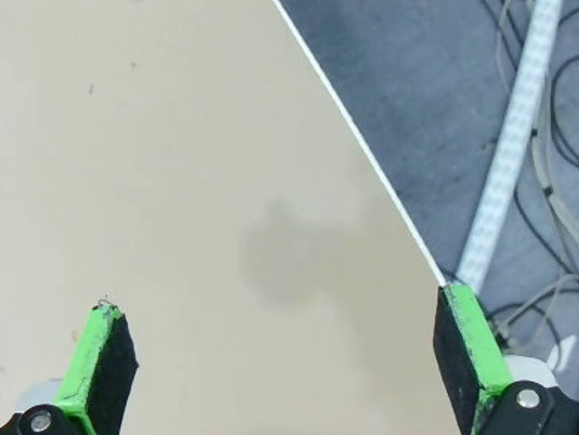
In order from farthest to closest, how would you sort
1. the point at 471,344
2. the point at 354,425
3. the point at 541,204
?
1. the point at 541,204
2. the point at 354,425
3. the point at 471,344

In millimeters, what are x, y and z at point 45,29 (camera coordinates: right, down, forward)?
(-178, -134, 348)

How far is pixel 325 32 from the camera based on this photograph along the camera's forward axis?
3.348 feet

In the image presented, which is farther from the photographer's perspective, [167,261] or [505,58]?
[505,58]

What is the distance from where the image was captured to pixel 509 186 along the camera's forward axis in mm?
958

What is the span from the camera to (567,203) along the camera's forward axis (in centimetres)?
94.0

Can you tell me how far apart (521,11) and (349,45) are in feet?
1.181

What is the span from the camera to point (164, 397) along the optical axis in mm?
320

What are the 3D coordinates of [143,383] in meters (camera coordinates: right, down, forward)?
(-0.094, 0.107, 0.329)

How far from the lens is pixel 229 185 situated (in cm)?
32.1

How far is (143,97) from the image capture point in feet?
1.089

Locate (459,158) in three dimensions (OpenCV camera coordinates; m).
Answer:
(0.319, -0.109, 0.978)

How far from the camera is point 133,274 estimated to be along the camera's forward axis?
1.086 feet

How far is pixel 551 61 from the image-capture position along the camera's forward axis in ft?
3.102

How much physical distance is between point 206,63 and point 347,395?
0.716 feet

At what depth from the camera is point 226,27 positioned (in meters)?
0.322

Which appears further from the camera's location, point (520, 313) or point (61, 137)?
point (520, 313)

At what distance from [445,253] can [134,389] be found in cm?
76.3

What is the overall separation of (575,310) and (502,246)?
199 mm

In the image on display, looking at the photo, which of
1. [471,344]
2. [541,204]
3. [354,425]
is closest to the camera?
[471,344]

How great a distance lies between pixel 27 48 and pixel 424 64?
0.801m

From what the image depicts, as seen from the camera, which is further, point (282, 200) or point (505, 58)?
point (505, 58)

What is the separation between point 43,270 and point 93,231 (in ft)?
0.160
